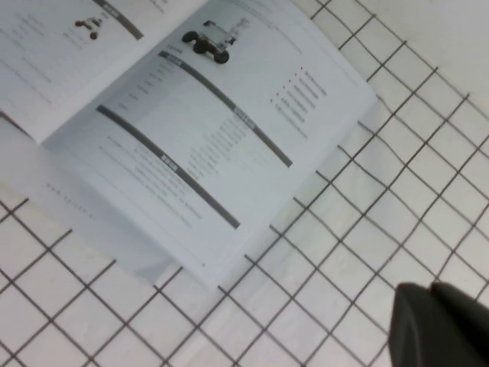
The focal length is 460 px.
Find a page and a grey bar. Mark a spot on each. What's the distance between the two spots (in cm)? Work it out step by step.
Page: at (208, 137), depth ≈ 44.5 cm
Grey bar: at (163, 53), depth ≈ 47.0 cm
Gap across the image ≈ 9.8 cm
Depth gap = 47.0 - 44.5 = 2.5 cm
Total distance = sqrt(gap across the image^2 + depth gap^2) = sqrt(9.8^2 + 2.5^2) = 10.1 cm
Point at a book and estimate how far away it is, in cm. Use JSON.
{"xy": [179, 118], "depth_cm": 44.1}
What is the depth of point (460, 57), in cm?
51.1
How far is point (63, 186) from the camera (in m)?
0.424
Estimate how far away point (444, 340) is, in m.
0.088
